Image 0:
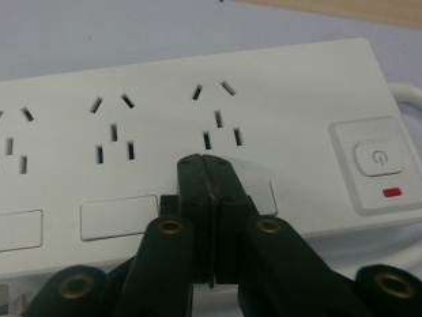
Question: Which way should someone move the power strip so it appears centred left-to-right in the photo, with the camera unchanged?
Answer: right

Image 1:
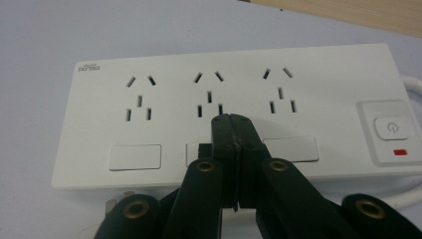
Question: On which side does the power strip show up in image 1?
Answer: right

